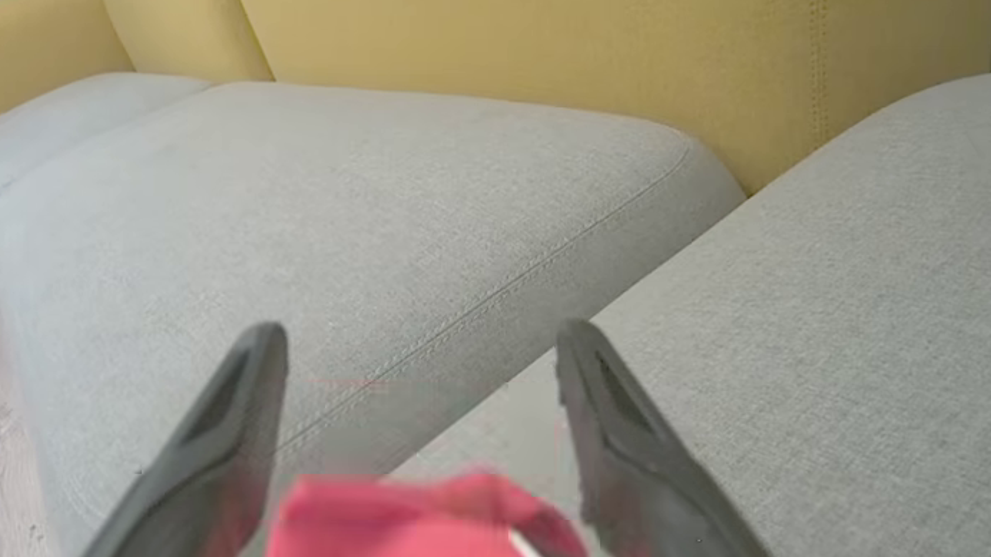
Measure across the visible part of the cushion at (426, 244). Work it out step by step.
True size ≈ 62.3 cm
Opposite edges: (13, 357), (719, 165)
Apparent size = √((719 - 13)² + (357 - 165)²) = 732 px
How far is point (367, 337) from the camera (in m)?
0.437
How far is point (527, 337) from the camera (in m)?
0.456
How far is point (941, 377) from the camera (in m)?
0.230
